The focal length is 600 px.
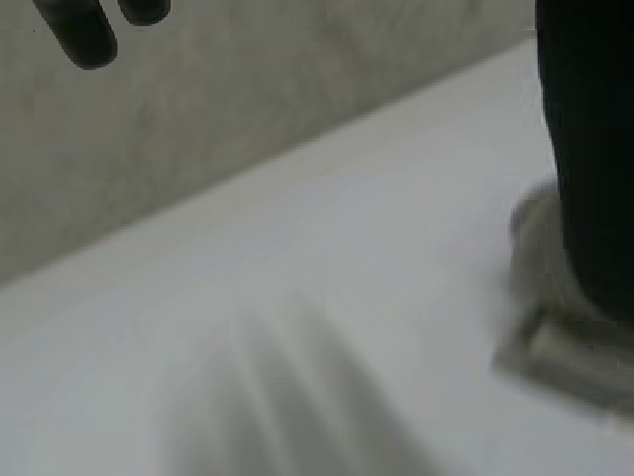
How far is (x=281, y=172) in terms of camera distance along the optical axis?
0.634 meters

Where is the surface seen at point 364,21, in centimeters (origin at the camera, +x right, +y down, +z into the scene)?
(5.6, -25.2, 68.0)

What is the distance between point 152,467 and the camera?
0.987ft

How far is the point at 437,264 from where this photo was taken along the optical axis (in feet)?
1.236

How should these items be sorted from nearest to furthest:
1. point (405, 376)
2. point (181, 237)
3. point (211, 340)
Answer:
1. point (405, 376)
2. point (211, 340)
3. point (181, 237)

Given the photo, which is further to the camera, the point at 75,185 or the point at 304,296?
the point at 75,185

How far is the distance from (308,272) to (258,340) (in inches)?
2.81

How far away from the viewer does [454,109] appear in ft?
2.014

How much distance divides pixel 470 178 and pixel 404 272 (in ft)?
0.416

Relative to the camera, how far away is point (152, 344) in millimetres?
407

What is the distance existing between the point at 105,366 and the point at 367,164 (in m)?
0.293

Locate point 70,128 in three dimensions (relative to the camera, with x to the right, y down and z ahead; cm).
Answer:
(-25.6, -11.5, 61.7)

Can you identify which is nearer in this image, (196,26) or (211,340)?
(211,340)

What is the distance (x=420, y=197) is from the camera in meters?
0.462

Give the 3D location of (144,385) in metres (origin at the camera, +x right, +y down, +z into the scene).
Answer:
(-0.104, 0.089, 0.367)

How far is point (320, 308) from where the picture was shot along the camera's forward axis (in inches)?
14.77

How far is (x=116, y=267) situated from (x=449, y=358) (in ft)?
1.209

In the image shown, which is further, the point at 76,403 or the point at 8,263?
the point at 8,263

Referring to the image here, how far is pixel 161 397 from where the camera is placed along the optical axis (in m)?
0.350

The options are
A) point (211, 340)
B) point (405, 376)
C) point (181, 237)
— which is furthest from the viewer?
point (181, 237)

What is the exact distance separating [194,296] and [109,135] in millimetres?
271

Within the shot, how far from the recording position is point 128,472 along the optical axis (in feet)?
0.996

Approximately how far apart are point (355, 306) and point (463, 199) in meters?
0.133
